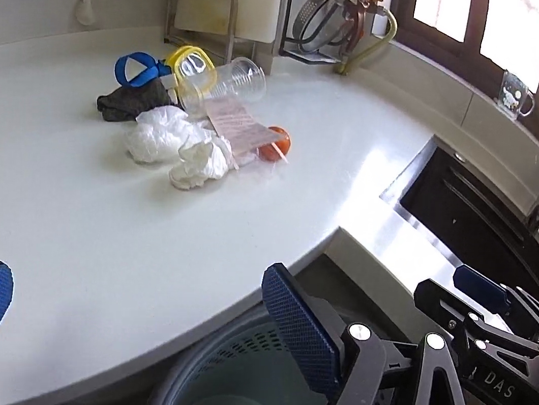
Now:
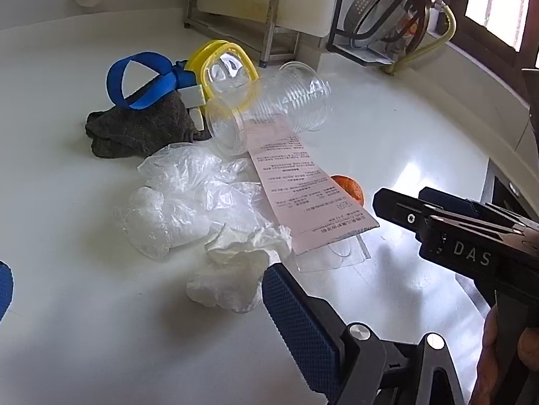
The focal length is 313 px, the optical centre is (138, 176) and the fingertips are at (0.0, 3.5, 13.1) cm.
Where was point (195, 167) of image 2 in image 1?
[171, 114]
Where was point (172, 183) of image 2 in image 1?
[157, 120]
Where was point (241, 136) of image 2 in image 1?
[202, 105]
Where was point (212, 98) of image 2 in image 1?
[182, 82]
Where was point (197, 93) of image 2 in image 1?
[172, 79]
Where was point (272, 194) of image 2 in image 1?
[222, 135]
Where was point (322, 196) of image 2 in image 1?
[256, 134]
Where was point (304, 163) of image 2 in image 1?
[246, 120]
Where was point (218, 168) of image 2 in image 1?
[186, 119]
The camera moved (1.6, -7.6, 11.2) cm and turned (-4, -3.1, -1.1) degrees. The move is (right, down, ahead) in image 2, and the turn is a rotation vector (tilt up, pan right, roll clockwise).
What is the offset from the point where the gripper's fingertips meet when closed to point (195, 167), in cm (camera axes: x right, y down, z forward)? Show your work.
Same point in image 1: (171, 114)
Lens distortion: small
With the camera's turn undone = (171, 114) rotated by (4, 3.1, 1.1) degrees = (190, 91)
Disparity in y = 91 - 167 = -76 px
Pixels from centre = 91 - 176 = -85 px
Depth = (focal length * move down - pixels from centre * move ahead) / disparity = (313 * (-7.6) - (-85) * 11.2) / (-76) = (-2378.8 - (-952)) / (-76) = -1426.8 / (-76) = 18.8 cm
Right of the camera = (x - centre x) * depth / focal length = (195 - 138) * 18.8 / 313 = 3.4 cm
Down from the camera = (y - centre y) * depth / focal length = (167 - 176) * 18.8 / 313 = -0.5 cm
From the fingertips = (right, down, depth) - fingertips = (3.4, -0.5, 18.8) - (0.0, 3.5, 13.1) = (3.4, -4.0, 5.7) cm
Between the fingers? no
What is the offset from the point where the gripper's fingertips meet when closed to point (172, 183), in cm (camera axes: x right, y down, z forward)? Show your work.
Same point in image 1: (157, 120)
Lens distortion: small
With the camera's turn undone = (157, 120) rotated by (4, 3.1, 1.1) degrees = (176, 97)
Disparity in y = 97 - 183 = -86 px
Pixels from centre = 97 - 176 = -79 px
Depth = (focal length * move down - pixels from centre * move ahead) / disparity = (313 * (-7.6) - (-79) * 11.2) / (-86) = (-2378.8 - (-884.8)) / (-86) = -1494 / (-86) = 17.4 cm
Right of the camera = (x - centre x) * depth / focal length = (172 - 138) * 17.4 / 313 = 1.9 cm
Down from the camera = (y - centre y) * depth / focal length = (183 - 176) * 17.4 / 313 = 0.4 cm
From the fingertips = (right, down, depth) - fingertips = (1.9, 0.4, 17.4) - (0.0, 3.5, 13.1) = (1.9, -3.1, 4.3) cm
Between the fingers? no
